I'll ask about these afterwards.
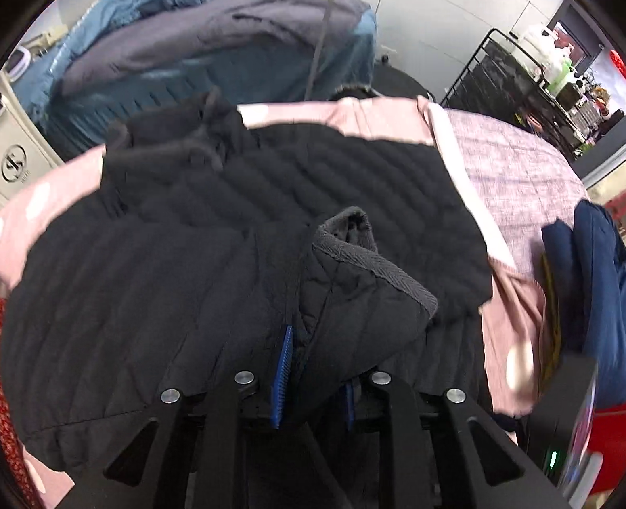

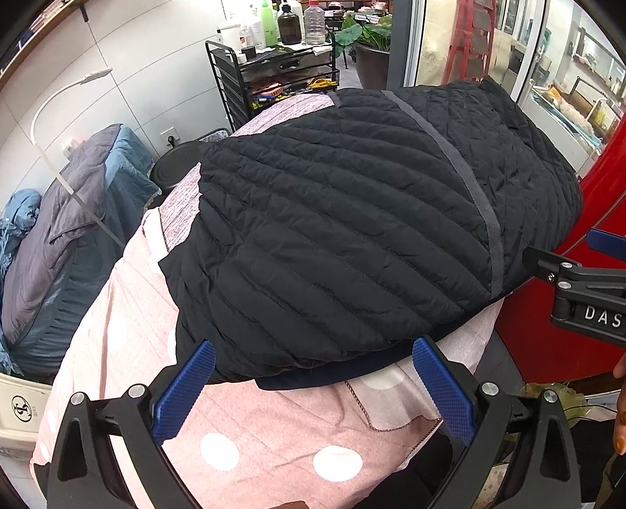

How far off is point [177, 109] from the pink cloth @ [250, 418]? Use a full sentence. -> Taking depth into account, the pink cloth @ [250, 418] and point [177, 109] are 135.7 cm apart.
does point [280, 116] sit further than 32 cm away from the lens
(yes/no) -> yes
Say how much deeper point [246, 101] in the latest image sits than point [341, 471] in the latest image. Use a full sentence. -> The extra depth of point [246, 101] in the latest image over point [341, 471] in the latest image is 40.9 cm.
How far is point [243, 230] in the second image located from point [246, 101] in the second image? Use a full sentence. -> Point [243, 230] in the second image and point [246, 101] in the second image sit about 66.7 cm from each other.
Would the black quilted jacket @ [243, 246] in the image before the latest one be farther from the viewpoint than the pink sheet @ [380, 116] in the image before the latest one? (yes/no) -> no
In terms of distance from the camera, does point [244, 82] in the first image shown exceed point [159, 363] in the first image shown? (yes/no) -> yes
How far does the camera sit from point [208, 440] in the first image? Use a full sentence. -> From the lens, point [208, 440] in the first image is about 4.4 cm away.
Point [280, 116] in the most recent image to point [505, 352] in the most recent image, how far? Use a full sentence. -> The vector from point [280, 116] in the most recent image to point [505, 352] in the most recent image has a length of 136.2 cm.
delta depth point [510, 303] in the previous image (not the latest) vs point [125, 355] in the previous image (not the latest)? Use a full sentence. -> Behind point [125, 355] in the previous image (not the latest), at a greater camera distance, sits point [510, 303] in the previous image (not the latest), by 13.0 cm.
